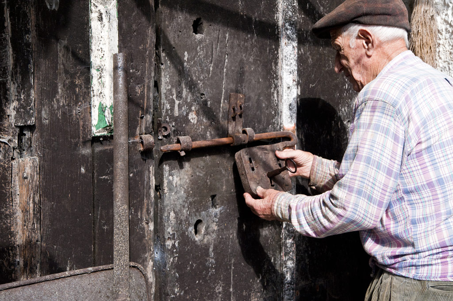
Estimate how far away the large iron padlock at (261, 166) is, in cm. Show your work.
Edge pixels: (289, 141), (245, 192)
Real span ≈ 27.8 cm
Span in pixels = √((289 − 245)² + (192 − 141)²) = 67 px
Focal length ≈ 380 px
Distance from the camera = focal length × real span / span in pixels = 380 × 27.8 / 67 = 157.7 cm
